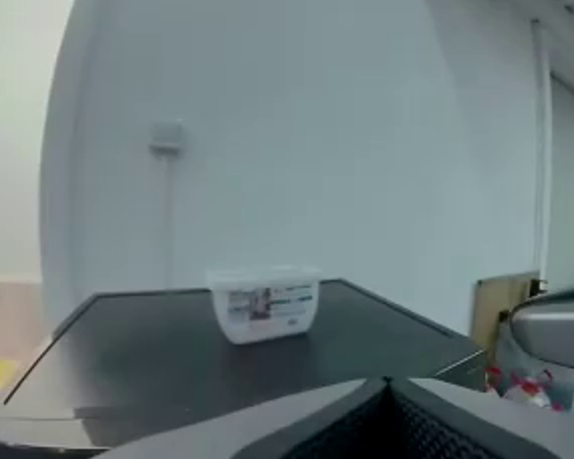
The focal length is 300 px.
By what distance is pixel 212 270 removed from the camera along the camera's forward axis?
39.44 inches

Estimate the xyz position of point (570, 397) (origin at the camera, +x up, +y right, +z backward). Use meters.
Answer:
(-0.791, 1.199, -0.856)

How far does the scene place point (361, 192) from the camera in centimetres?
110.6

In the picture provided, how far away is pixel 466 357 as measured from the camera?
33.1 centimetres

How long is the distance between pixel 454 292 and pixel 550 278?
121.4cm

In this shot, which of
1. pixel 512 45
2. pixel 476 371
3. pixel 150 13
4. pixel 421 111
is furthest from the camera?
pixel 512 45

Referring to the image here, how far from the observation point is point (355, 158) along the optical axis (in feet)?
3.575

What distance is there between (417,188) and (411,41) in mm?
656

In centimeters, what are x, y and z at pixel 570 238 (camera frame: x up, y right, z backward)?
(-7.9, 224.0, -173.7)

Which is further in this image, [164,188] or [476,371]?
[164,188]

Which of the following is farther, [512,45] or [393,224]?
[512,45]

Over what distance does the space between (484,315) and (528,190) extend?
79.5 centimetres

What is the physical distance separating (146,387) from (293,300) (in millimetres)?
218

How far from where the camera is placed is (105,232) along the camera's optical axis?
915 millimetres

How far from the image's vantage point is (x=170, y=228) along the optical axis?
0.962 m

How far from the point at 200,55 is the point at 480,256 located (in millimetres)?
1467

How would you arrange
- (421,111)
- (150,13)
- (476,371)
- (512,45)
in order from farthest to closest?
(512,45) → (421,111) → (150,13) → (476,371)

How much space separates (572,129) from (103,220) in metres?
3.058

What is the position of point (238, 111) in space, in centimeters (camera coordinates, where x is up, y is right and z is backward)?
(37.6, -16.7, -98.0)

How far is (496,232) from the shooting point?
130.9cm

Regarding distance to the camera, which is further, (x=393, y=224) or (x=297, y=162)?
(x=393, y=224)

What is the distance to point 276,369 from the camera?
35.9 centimetres

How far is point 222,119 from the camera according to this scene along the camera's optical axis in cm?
97.1
